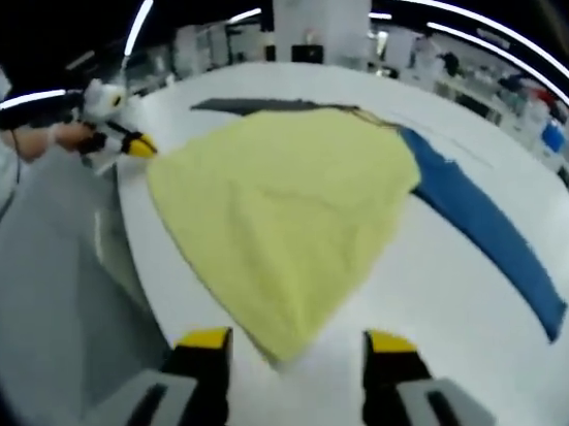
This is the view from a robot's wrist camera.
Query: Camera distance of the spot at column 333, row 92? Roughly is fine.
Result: 571 mm
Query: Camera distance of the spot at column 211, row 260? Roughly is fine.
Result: 184 mm
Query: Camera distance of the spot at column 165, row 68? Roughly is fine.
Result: 4059 mm
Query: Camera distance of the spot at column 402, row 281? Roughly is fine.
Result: 157 mm
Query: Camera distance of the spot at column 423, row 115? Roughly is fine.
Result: 463 mm
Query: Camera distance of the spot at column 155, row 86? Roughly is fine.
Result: 4106 mm
